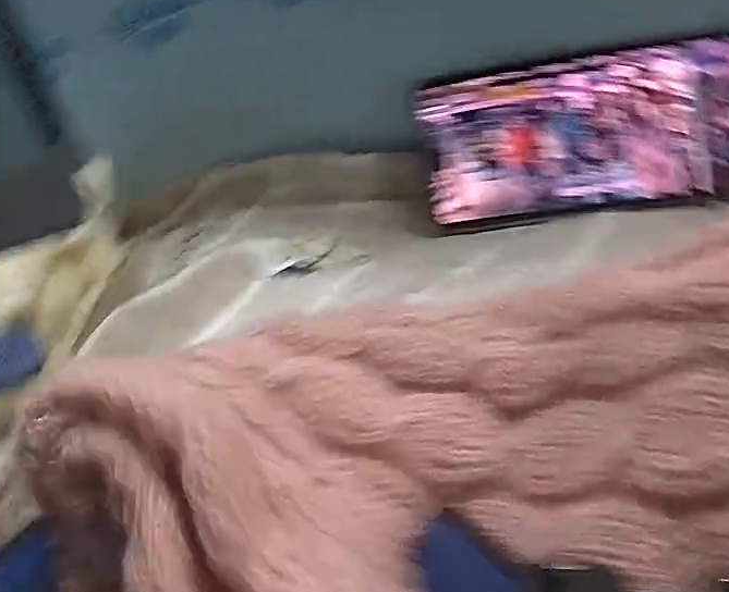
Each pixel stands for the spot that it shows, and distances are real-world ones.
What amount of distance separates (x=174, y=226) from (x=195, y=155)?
0.043 m

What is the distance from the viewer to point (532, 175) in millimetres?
375

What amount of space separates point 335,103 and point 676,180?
175 millimetres

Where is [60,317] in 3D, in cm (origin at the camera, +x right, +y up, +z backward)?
(-13.5, -0.9, -34.8)

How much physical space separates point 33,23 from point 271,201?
0.610ft

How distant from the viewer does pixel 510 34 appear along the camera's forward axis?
0.370m

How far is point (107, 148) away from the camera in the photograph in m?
0.475

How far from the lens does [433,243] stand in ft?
1.232

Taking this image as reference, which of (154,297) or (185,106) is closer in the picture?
(154,297)

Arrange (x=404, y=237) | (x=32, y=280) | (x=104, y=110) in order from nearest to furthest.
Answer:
(x=32, y=280) < (x=404, y=237) < (x=104, y=110)

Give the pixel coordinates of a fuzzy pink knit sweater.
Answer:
(652,403)

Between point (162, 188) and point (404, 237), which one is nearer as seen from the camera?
point (404, 237)

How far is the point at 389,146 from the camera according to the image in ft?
1.371

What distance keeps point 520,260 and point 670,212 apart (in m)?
0.074

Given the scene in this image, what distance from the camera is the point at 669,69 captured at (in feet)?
1.130

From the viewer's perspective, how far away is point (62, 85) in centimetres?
46.0

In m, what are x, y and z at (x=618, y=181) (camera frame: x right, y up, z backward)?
(0.117, 0.052, -0.359)

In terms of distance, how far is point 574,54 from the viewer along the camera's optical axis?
0.365 meters
